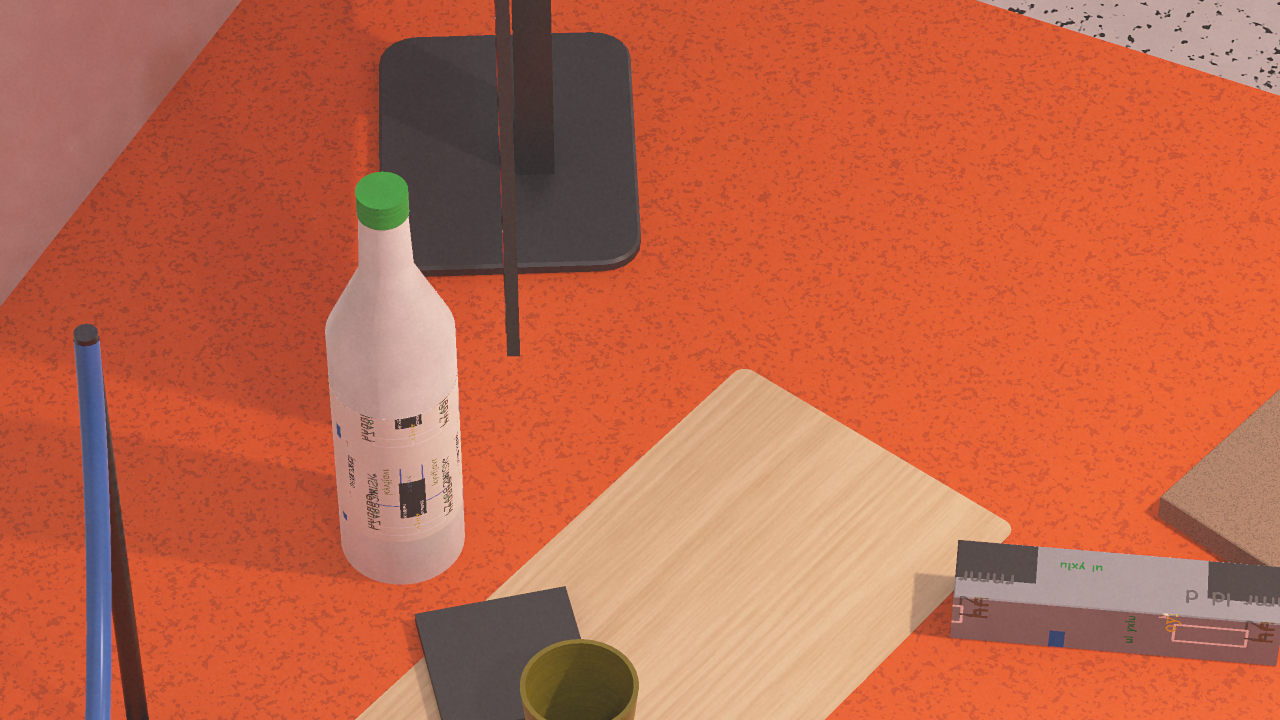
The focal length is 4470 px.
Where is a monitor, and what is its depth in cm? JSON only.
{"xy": [552, 150], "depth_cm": 292.7}
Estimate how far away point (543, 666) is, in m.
2.551
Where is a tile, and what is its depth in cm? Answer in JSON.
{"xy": [490, 650], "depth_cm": 267.2}
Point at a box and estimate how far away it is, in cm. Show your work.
Position in the image: (1117, 602)
Edge pixels: (1113, 651), (1122, 554)
Span in the image = sqrt((1122 - 1113)^2 + (651 - 554)^2) = 97 px
Physical span: about 5.9 cm
Depth = focal length * physical span / span in the image = 4470 * 5.9 / 97 = 271.9 cm
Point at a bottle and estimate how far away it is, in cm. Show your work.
Position in the image: (394, 402)
Edge pixels: (329, 382), (457, 373)
Span in the image = sqrt((457 - 329)^2 + (382 - 373)^2) = 128 px
Physical span: about 7.5 cm
Depth = focal length * physical span / span in the image = 4470 * 7.5 / 128 = 261.9 cm
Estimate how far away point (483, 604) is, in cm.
269.6
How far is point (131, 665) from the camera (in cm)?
251.7
